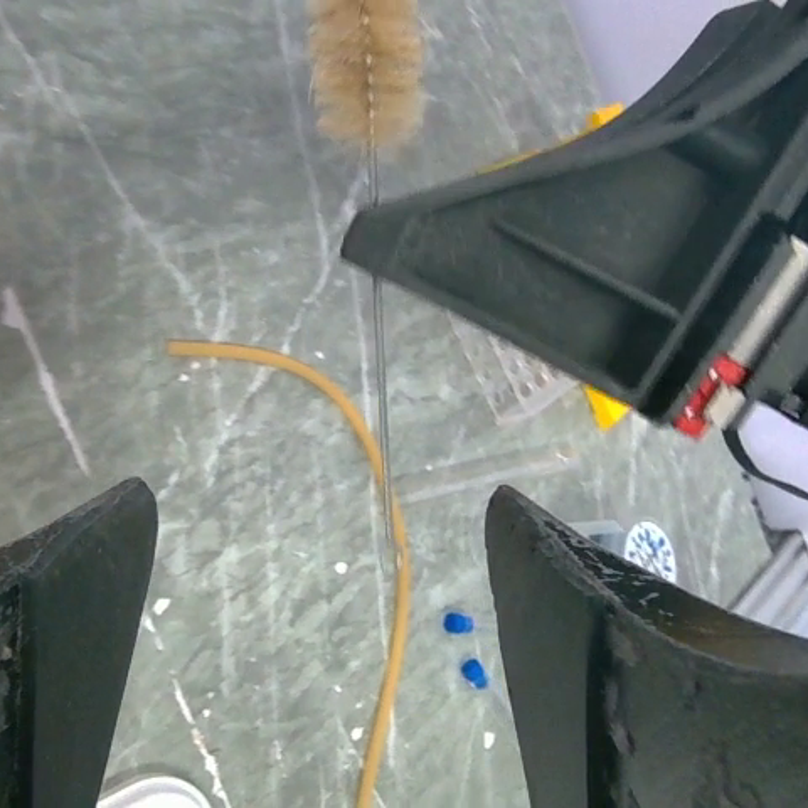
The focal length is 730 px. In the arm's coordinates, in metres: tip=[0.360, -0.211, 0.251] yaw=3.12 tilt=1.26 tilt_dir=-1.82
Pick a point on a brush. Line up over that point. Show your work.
Brush: pixel (367, 42)
Spot straight below the gripper: (39, 565)
Offset right in the image ≈ -0.002 m
Offset up in the image ≈ 0.098 m
Image right, in the arm's axes = (cos(yaw), sin(yaw)) = (cos(3.12), sin(3.12)) = (-1.000, 0.022)
Image up, in the arm's axes = (-sin(yaw), cos(yaw)) = (-0.022, -1.000)
Move = offset right × image right + offset up × image up = -0.002 × (-1.000, 0.022) + 0.098 × (-0.022, -1.000) = (0.000, -0.098) m
Goal = tip + move = (0.360, -0.211) + (0.000, -0.098) = (0.360, -0.309) m
Length of the move = √(0.000² + (-0.098)²) = 0.098 m
Already lined up (within 0.02 m)? 0.098 ≥ 0.02, so no
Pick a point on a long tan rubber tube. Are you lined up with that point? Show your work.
Long tan rubber tube: pixel (179, 345)
Spot straight below the gripper: (39, 565)
Offset right in the image ≈ 0.056 m
Offset up in the image ≈ 0.121 m
Image right, in the arm's axes = (cos(yaw), sin(yaw)) = (cos(3.12), sin(3.12)) = (-1.000, 0.022)
Image up, in the arm's axes = (-sin(yaw), cos(yaw)) = (-0.022, -1.000)
Move = offset right × image right + offset up × image up = 0.056 × (-1.000, 0.022) + 0.121 × (-0.022, -1.000) = (-0.059, -0.120) m
Goal = tip + move = (0.360, -0.211) + (-0.059, -0.120) = (0.301, -0.331) m
Length of the move = √((-0.059)² + (-0.120)²) = 0.134 m
Lined up (within 0.02 m)? 0.134 ≥ 0.02, so no
